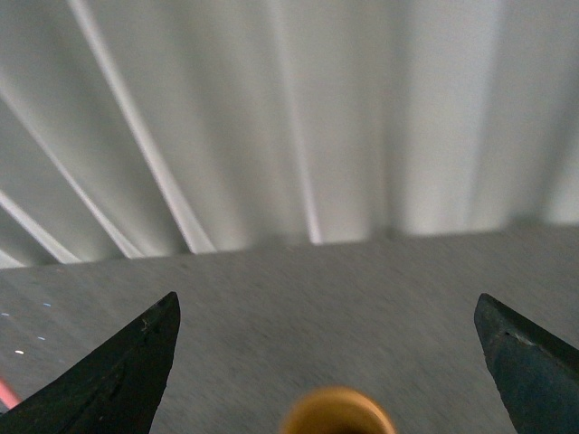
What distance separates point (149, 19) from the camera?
34.8 cm
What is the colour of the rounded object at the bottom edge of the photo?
Orange
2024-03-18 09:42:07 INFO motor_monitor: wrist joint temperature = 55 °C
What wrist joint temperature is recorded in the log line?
55 °C
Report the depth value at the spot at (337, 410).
27.4 cm
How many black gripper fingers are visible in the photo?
Two
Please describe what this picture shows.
The picture shows two black gripper fingers above a dark grey surface, with a rounded orange object partly visible at the bottom, a pinkish-red object at the left edge, and a pale, pleated backdrop behind.
